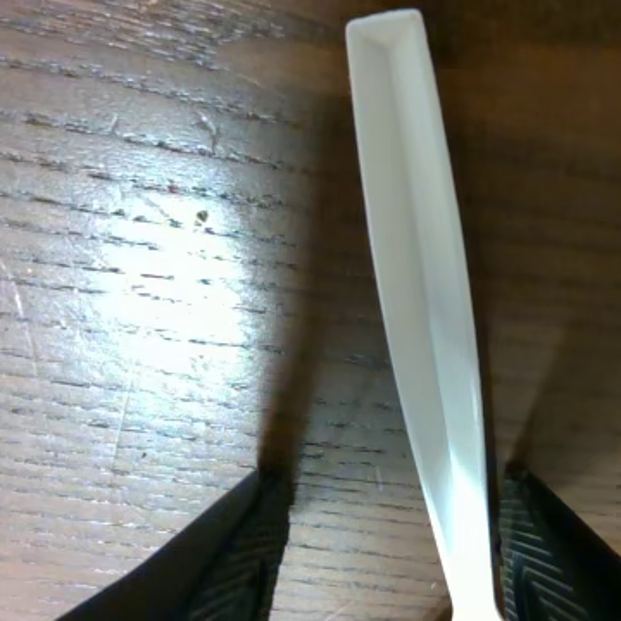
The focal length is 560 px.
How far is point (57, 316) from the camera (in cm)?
7.9
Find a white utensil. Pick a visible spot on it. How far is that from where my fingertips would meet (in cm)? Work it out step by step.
Where the fingertips would meet: at (388, 513), depth ~ 9.5 cm
White utensil: at (416, 235), depth ~ 7.0 cm
Forward = object depth - fingertip depth = 7.0 - 9.5 = -2.5 cm
Right of the fingertips ~ 0.4 cm
Down from the fingertips ~ -4.4 cm
Straight-line distance = sqrt(forward**2 + right**2 + down**2) = sqrt((-2.5)**2 + 0.4**2 + (-4.4)**2) = 5.1 cm
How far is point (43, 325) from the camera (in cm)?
8.0
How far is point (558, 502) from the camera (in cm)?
8.2
